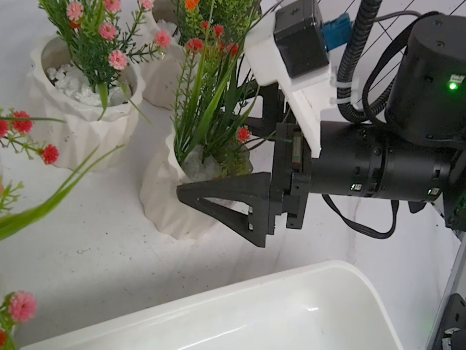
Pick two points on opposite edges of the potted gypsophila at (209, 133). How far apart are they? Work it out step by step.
True size ~ 16.8 cm
Edges: (176, 238), (237, 50)
Size in pixels = sqrt((237 - 176)**2 + (238 - 50)**2) = 198 px
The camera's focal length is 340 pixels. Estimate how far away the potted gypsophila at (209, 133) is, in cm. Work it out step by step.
Distance = focal length * true size / size in pixels = 340 * 16.8 / 198 = 28.8 cm
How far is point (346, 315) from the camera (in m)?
0.357
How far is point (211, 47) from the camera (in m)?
0.266
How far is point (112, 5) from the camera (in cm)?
19.9
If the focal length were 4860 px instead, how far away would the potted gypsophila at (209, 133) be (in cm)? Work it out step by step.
Distance = focal length * true size / size in pixels = 4860 * 16.8 / 198 = 412.4 cm
